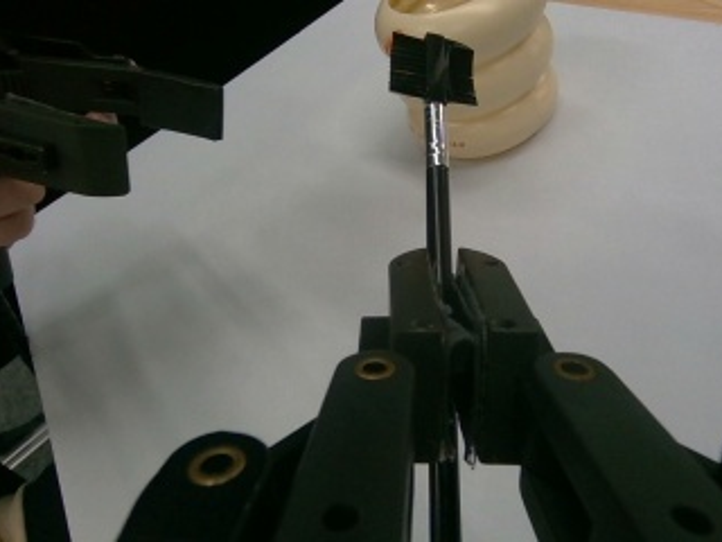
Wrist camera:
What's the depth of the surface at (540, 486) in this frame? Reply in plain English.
The camera sees the surface at (540, 486) at a depth of 6.9 cm.
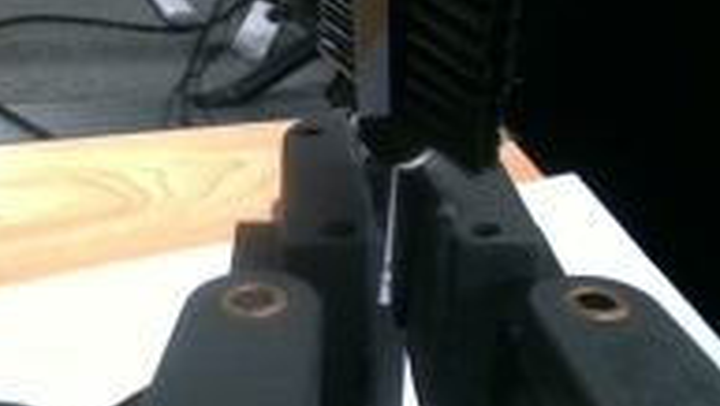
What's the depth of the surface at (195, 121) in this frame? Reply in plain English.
The camera sees the surface at (195, 121) at a depth of 156.5 cm.
